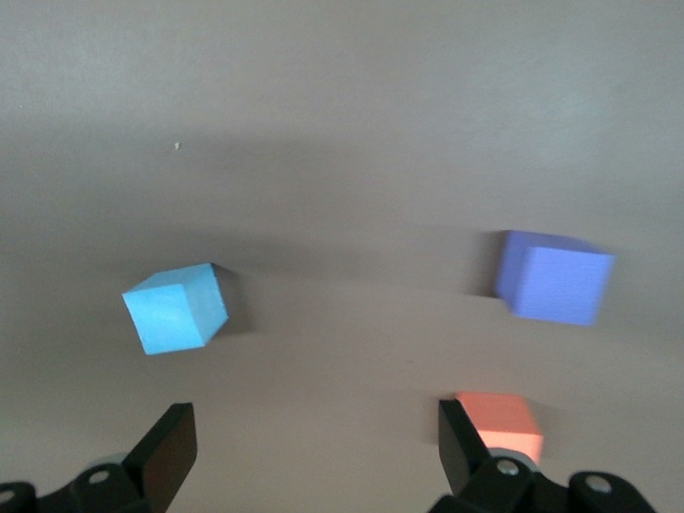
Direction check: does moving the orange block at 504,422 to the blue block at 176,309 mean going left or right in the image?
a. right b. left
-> b
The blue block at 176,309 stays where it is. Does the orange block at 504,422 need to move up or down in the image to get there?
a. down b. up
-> b
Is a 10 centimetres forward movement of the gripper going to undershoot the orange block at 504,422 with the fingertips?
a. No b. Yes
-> b
